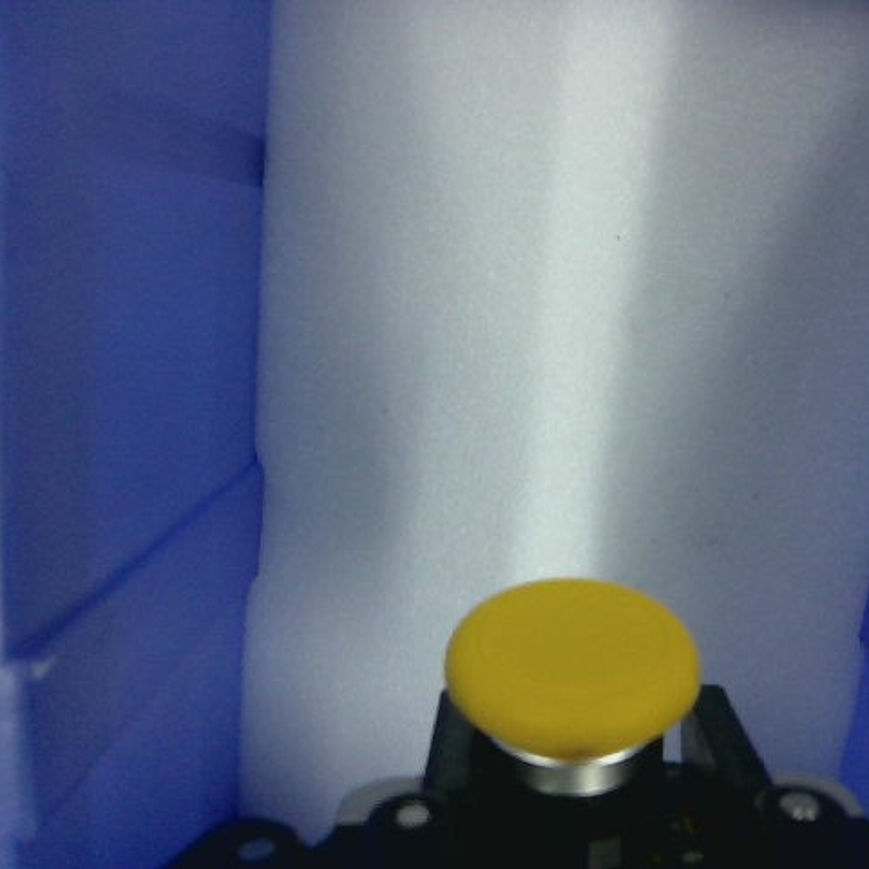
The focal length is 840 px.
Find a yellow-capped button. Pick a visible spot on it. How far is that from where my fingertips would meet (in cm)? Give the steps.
Where the fingertips would meet: pixel (581, 737), depth ≈ 16.0 cm
Yellow-capped button: pixel (574, 670), depth ≈ 13.6 cm
Ahead = object depth − fingertip depth = 13.6 − 16.0 = -2.4 cm
Right of the fingertips ≈ -0.3 cm
Down from the fingertips ≈ -1.9 cm
Distance = √(ahead² + right² + down²) = √((-2.4)² + (-0.3)² + (-1.9)²) = 3.1 cm
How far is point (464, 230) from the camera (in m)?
0.215
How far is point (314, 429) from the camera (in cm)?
22.6
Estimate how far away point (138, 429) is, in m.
0.157
